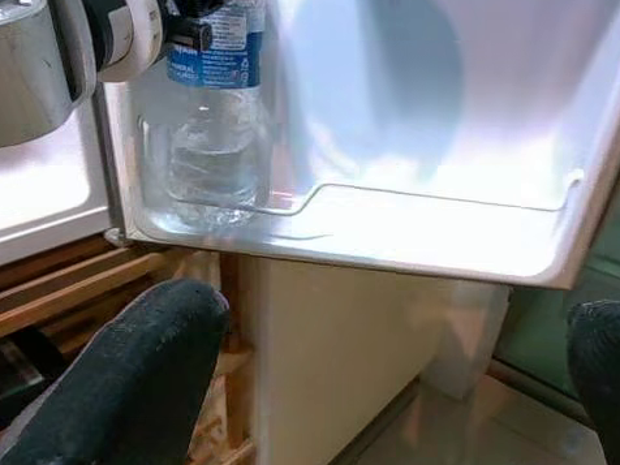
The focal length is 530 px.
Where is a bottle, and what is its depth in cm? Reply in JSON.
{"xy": [216, 132], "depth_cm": 38.5}
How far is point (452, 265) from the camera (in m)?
0.428
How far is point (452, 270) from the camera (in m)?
0.433
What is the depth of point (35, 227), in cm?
43.0
